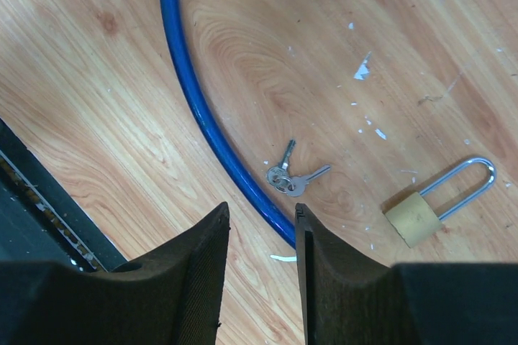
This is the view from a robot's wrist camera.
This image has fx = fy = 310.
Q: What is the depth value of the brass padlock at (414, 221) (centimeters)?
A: 19.8
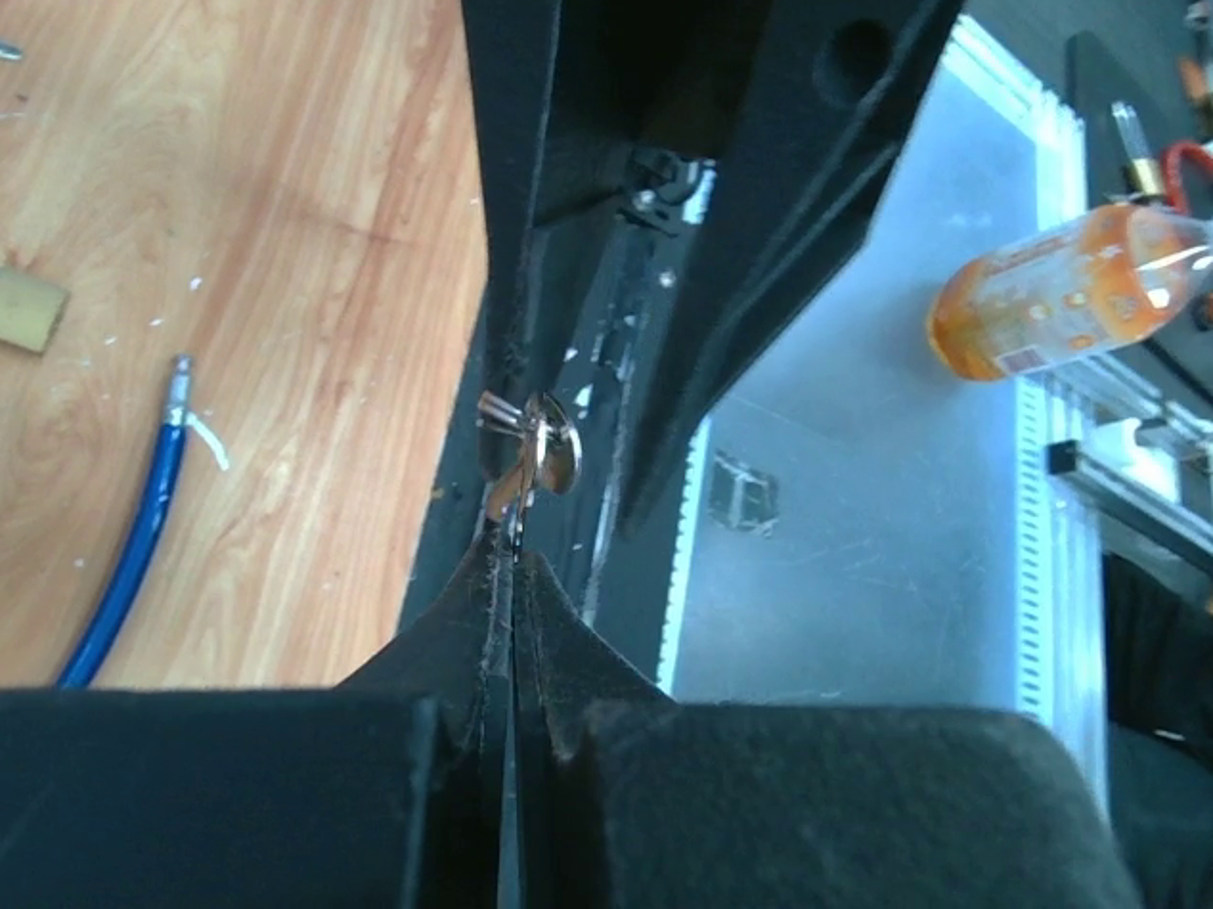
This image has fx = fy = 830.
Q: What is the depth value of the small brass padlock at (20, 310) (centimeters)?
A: 32.8
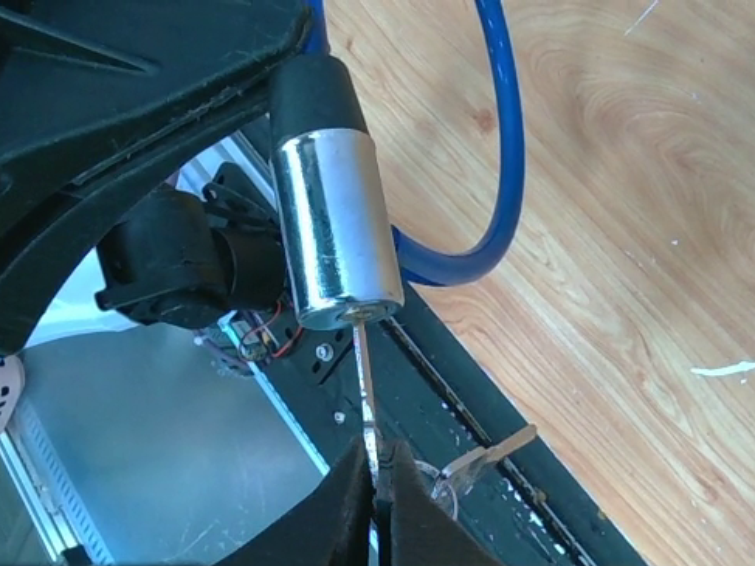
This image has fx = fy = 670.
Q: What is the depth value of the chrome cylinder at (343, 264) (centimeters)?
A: 14.2
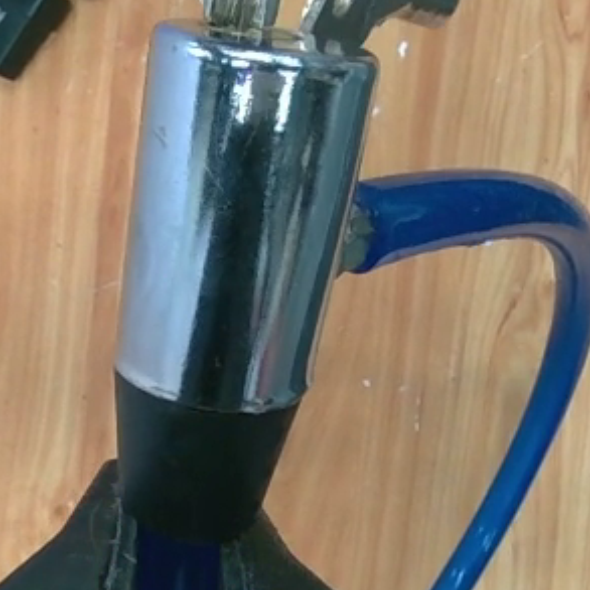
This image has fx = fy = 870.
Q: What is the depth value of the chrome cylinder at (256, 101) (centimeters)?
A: 8.2
